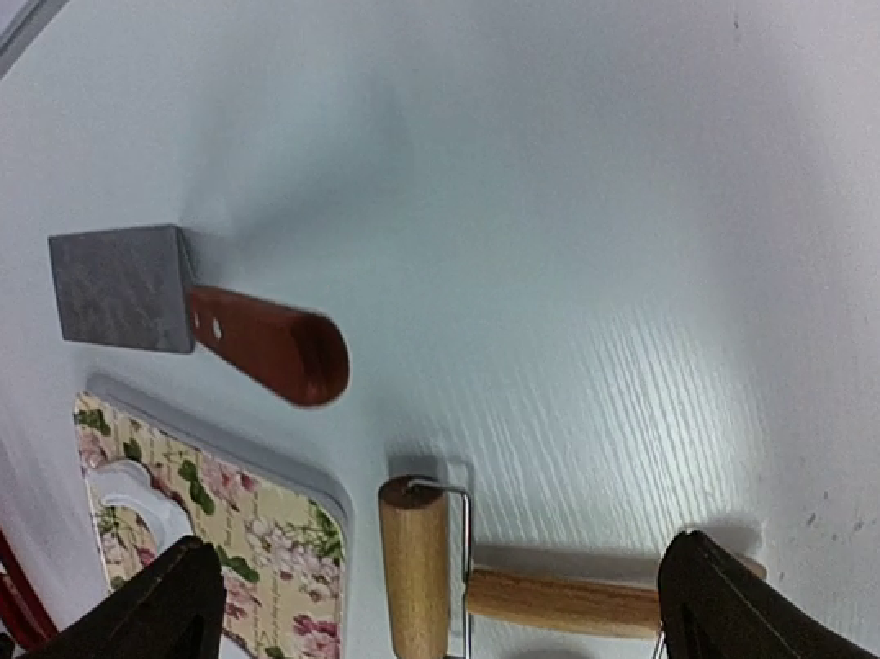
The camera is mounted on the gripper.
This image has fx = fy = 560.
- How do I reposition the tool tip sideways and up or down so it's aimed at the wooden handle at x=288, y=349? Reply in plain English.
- Slide 4.3 cm to the left and 1.0 cm up.
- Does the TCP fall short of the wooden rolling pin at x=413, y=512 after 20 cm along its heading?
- no
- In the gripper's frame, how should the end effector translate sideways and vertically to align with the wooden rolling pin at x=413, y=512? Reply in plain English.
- In the gripper's own frame, pointing the fingers straight at the wooden rolling pin at x=413, y=512 calls for a shift of 1.6 cm to the left and 9.9 cm down.
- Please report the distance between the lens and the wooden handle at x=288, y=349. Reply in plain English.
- 14.1 cm, roughly.
